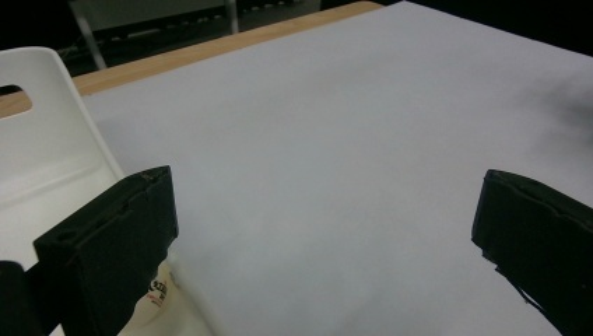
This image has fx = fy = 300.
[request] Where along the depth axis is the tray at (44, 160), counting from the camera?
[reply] 24.2 cm
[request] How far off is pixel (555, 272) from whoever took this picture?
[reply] 6.4 cm
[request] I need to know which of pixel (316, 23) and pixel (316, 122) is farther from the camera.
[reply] pixel (316, 23)
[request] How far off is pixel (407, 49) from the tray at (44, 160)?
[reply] 45.8 cm
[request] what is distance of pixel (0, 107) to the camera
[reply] 35.0 cm
